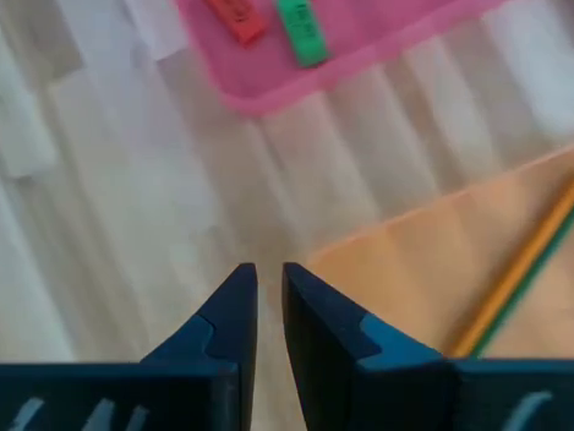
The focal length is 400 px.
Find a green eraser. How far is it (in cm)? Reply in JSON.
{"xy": [299, 25], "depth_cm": 25.6}
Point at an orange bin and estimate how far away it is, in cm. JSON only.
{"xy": [473, 272], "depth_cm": 25.4}
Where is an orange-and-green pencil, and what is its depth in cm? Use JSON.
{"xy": [528, 262], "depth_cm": 24.9}
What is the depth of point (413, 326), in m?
0.255
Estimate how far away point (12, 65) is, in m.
0.273
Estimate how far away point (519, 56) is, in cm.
25.6
